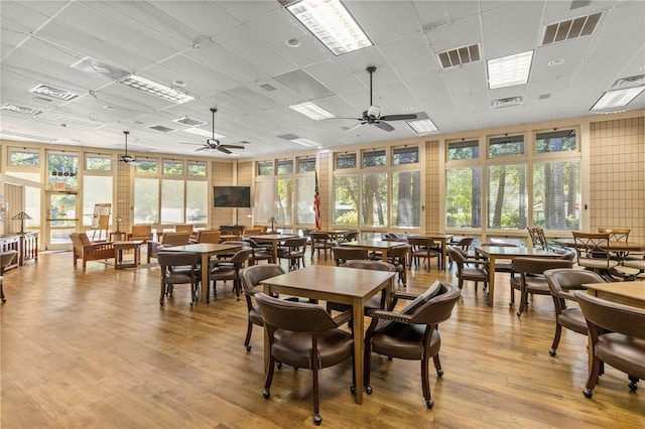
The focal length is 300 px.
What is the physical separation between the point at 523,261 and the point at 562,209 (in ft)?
17.6

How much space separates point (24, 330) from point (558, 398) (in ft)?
17.8

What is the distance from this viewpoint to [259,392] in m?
2.38

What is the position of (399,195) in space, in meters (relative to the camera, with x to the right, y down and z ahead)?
(2.54, -0.61, 10.05)

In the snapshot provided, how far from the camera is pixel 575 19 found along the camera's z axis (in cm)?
371

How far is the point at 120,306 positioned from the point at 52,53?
381cm

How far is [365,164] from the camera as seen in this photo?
1075cm

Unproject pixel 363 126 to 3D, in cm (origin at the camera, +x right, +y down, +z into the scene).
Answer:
(111, -241, 831)

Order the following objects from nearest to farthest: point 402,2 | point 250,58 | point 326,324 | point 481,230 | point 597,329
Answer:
1. point 326,324
2. point 597,329
3. point 402,2
4. point 250,58
5. point 481,230

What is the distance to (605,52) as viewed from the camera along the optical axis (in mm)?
4449

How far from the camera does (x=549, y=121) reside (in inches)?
307

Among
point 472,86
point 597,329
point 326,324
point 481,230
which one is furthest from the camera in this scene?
point 481,230

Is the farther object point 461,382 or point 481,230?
point 481,230

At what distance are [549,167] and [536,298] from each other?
4612 millimetres

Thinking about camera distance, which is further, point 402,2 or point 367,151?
point 367,151

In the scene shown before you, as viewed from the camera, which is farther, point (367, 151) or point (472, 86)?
point (367, 151)

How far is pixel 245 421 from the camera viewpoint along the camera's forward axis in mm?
2043

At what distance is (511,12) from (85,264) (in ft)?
31.3

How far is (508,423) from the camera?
6.64 ft

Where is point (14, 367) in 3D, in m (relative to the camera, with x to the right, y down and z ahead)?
(-2.76, 1.37, 2.73)

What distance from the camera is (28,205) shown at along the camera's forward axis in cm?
1022

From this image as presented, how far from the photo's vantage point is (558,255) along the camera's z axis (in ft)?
14.7

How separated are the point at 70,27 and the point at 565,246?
9.52 m
